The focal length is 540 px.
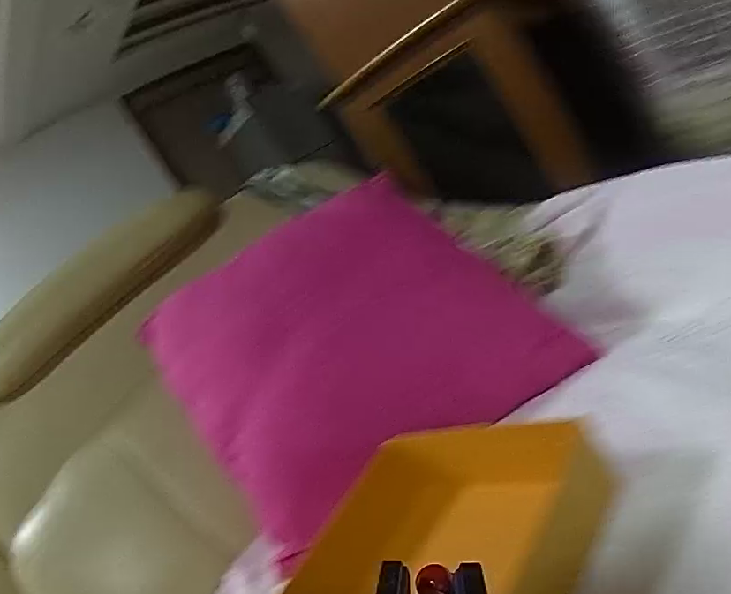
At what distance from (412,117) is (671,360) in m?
0.761

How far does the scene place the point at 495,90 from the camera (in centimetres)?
88.5

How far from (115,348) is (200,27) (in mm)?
4490

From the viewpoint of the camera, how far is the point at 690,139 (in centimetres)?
88.3

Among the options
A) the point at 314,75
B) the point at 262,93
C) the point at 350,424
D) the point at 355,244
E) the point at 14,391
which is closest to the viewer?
the point at 350,424

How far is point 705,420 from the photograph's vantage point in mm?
322

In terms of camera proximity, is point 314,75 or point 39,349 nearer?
point 39,349

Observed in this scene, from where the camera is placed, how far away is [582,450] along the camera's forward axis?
0.294m

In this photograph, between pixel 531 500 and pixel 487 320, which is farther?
pixel 487 320

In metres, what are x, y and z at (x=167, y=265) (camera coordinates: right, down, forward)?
(-0.316, -0.063, 0.836)

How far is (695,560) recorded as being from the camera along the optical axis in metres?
0.232

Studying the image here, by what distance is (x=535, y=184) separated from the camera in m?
0.950

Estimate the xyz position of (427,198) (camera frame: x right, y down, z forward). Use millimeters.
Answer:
(124, -209, 1117)

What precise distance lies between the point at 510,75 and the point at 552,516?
782mm

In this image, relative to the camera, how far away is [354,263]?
22.84 inches

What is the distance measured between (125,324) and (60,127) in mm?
3991

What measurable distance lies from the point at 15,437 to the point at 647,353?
2.620 ft

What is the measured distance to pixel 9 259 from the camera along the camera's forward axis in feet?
11.159

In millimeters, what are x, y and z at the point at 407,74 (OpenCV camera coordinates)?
(68, -426, 968)

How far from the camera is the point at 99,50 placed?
3.368 meters

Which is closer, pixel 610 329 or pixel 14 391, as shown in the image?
pixel 610 329

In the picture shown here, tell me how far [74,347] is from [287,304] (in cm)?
39.5

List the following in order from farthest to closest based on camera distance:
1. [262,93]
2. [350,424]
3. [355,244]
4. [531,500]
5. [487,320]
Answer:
[262,93], [355,244], [487,320], [350,424], [531,500]
